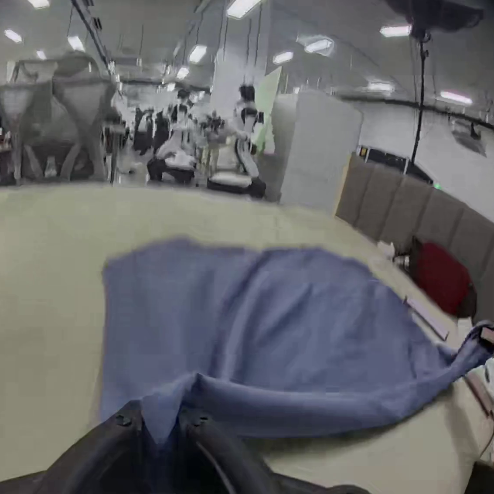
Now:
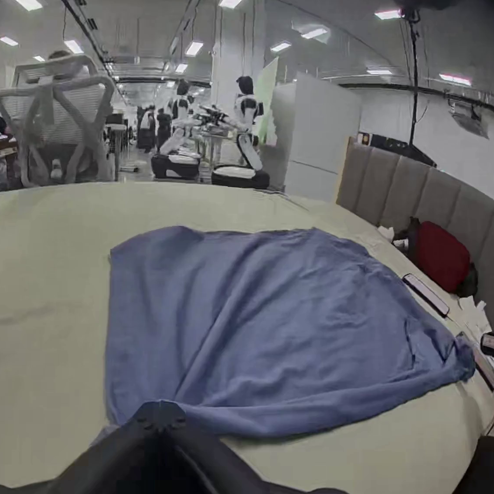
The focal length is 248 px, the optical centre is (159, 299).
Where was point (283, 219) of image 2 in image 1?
[287, 235]
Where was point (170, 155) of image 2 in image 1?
[167, 158]
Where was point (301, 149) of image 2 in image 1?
[299, 159]
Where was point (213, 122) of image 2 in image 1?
[212, 128]
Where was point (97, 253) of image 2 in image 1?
[93, 264]
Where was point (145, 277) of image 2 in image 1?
[146, 294]
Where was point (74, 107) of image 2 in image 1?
[73, 106]
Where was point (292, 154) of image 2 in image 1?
[290, 164]
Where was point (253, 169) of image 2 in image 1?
[249, 177]
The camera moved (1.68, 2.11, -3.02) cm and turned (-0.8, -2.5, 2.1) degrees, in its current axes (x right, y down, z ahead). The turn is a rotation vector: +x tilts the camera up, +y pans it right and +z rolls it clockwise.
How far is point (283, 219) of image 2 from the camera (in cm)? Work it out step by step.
Same point in image 1: (287, 235)
Lens distortion: too large to triangulate
Depth by eye ≈ 65.1 cm
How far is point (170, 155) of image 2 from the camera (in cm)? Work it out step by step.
Same point in image 1: (167, 158)
Lens distortion: too large to triangulate
Depth by eye ≈ 329.9 cm
